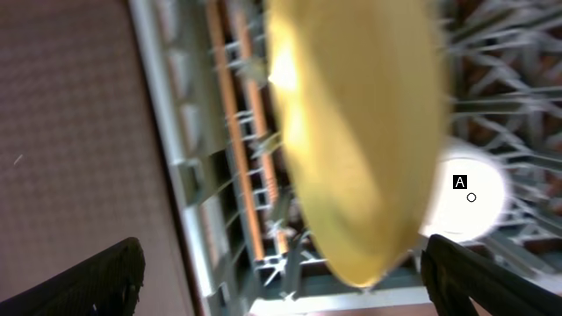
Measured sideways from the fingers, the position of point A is 4 inches to the right.
